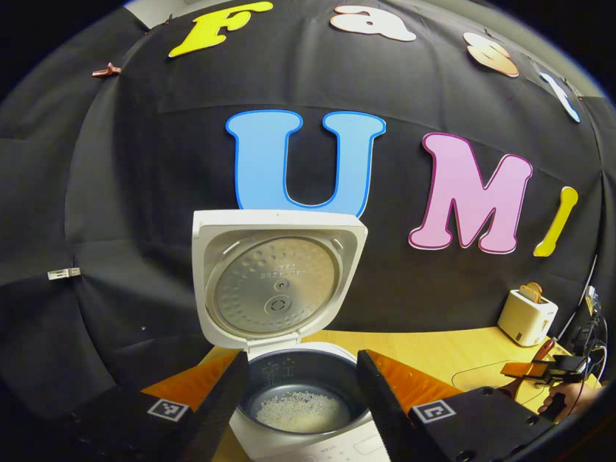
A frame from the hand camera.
lid-up white rice cooker pixel = [305, 413]
the spot at pixel [496, 175] distance to camera = 427 millimetres.
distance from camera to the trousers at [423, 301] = No trousers in view.
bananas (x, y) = Not found.
the spot at pixel [452, 178] distance to camera = 444 millimetres.
